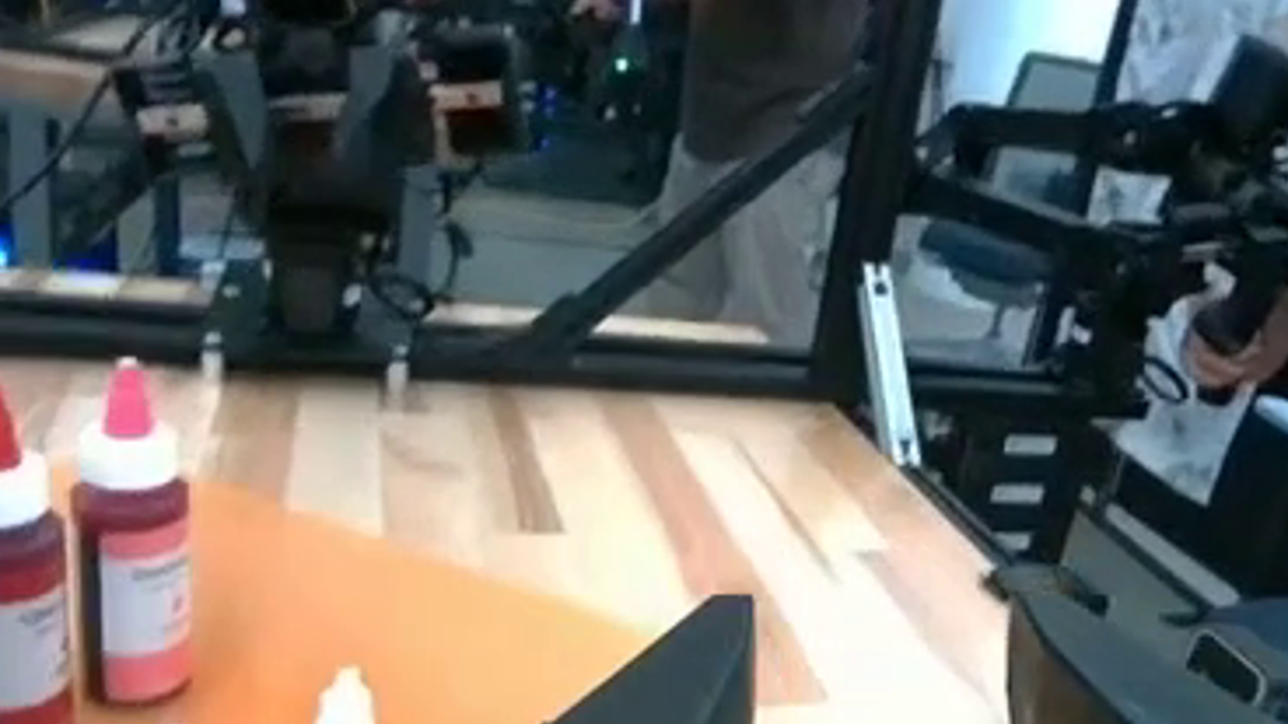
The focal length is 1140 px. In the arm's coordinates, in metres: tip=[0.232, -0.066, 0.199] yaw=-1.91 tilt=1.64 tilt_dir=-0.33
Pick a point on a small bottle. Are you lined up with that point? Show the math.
Small bottle: pixel (131, 494)
Going straight down, the gripper lands: below the picture
Error right in the picture ≈ -0.212 m
Error up in the picture ≈ 0.250 m
Picture right, in the arm's axes = (cos(yaw), sin(yaw)) = (cos(-1.91), sin(-1.91)) = (-0.333, -0.943)
Picture up, in the arm's axes = (-sin(yaw), cos(yaw)) = (0.943, -0.333)
Move = error right * picture right + error up * picture up = -0.212 * (-0.333, -0.943) + 0.250 * (0.943, -0.333) = (0.306, 0.117) m
New position = tip + move = (0.232, -0.066) + (0.306, 0.117) = (0.538, 0.051) m
Length of the move = sqrt(0.306^2 + 0.117^2) = 0.328 m
Lined up (within 0.02 m)? 0.328 >= 0.02, so no
